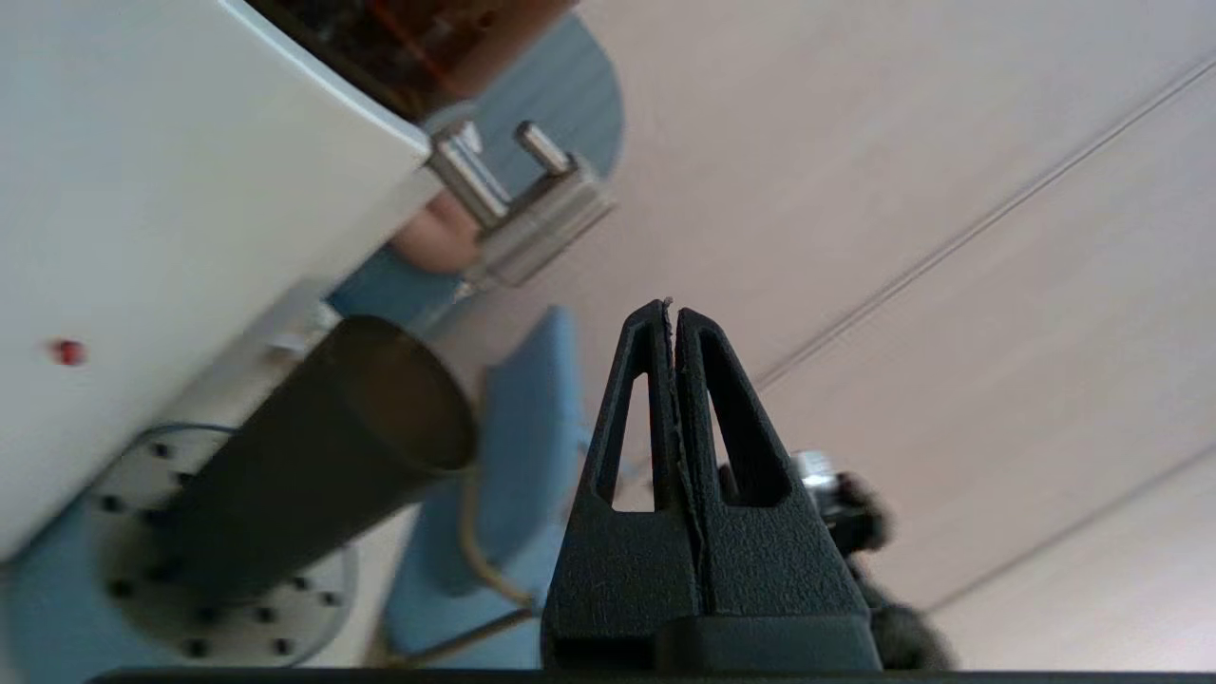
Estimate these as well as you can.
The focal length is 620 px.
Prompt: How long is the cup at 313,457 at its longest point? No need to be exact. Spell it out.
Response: fourteen centimetres

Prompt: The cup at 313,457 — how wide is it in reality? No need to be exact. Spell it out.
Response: seven centimetres

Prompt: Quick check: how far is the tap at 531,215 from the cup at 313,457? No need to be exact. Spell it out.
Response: twelve centimetres

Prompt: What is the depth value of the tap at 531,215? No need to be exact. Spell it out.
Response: twenty-two centimetres

